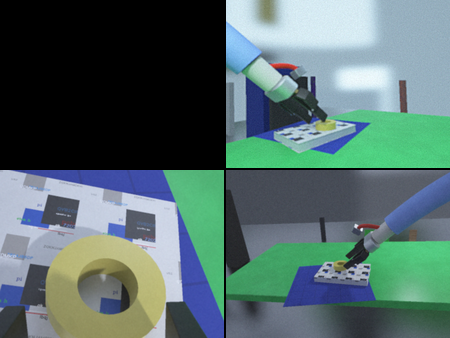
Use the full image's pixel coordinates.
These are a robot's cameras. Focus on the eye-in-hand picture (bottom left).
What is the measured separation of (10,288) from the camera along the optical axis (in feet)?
0.534

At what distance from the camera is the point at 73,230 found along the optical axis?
0.190 metres

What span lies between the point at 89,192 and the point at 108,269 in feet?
0.217

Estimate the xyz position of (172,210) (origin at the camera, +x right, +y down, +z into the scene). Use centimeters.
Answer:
(4.5, -3.2, 21.5)

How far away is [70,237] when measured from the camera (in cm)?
18.7

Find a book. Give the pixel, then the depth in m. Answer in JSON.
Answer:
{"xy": [28, 243], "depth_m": 0.179}

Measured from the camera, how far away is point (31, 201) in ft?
0.643

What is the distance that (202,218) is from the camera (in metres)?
0.247

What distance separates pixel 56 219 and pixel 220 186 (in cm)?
16.6

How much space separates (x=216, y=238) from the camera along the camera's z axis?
0.238m

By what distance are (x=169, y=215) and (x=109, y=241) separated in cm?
6.6

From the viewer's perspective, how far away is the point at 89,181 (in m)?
0.244

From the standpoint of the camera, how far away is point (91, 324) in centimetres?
14.1

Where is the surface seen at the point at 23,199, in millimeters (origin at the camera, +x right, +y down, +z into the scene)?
(-58, -35, 195)
